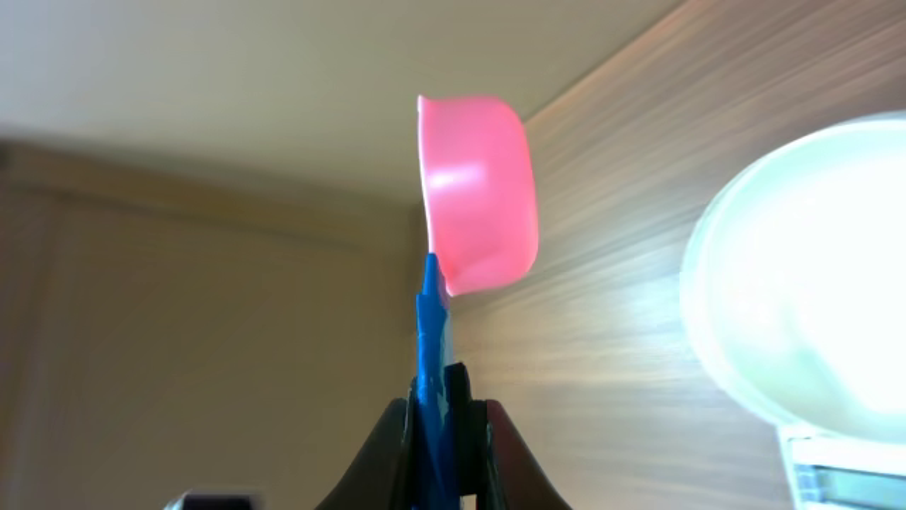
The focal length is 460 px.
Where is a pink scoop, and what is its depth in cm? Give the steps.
Pixel: (473, 146)
Edge pixels: (468, 98), (489, 288)
Span in pixels = sqrt((489 - 468)**2 + (288 - 98)**2) = 191 px
Actual span ~ 6.1 cm
Depth = focal length * actual span / span in pixels = 460 * 6.1 / 191 = 14.7 cm
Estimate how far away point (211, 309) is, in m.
0.80
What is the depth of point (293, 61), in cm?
56.8
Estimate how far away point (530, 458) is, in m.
0.07
